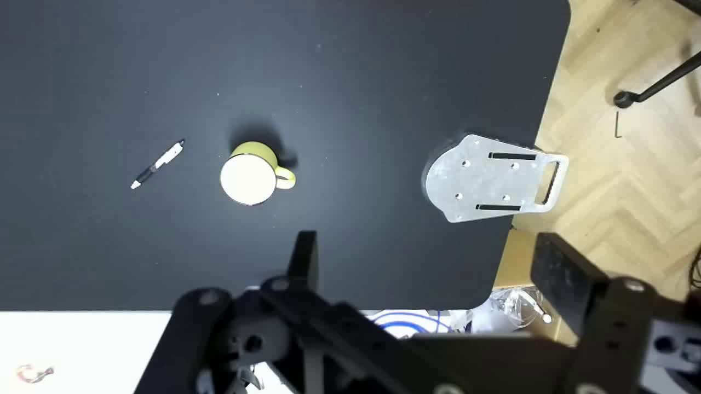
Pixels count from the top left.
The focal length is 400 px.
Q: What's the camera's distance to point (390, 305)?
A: approximately 95 centimetres
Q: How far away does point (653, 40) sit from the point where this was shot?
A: approximately 149 centimetres
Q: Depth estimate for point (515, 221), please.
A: approximately 178 centimetres
